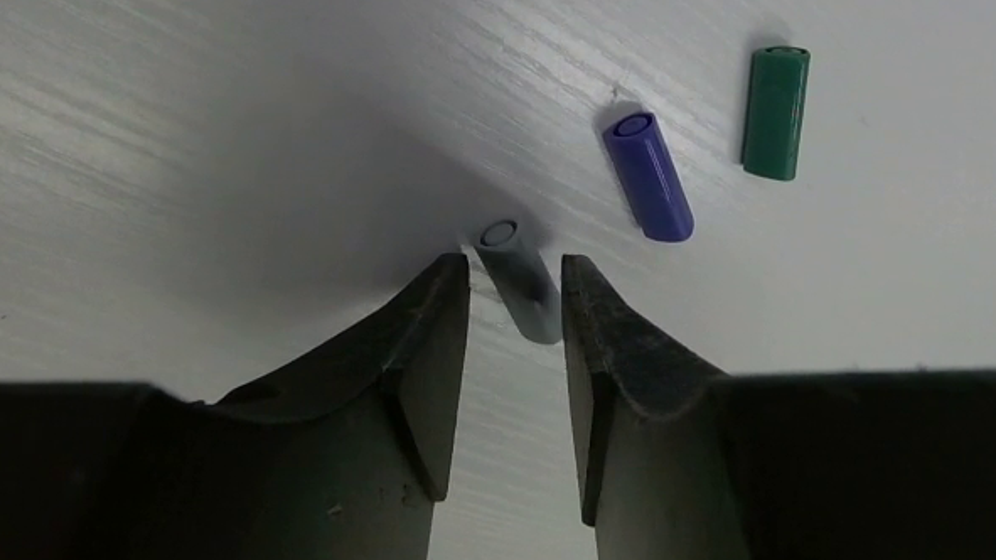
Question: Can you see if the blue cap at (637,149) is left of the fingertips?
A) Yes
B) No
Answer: B) No

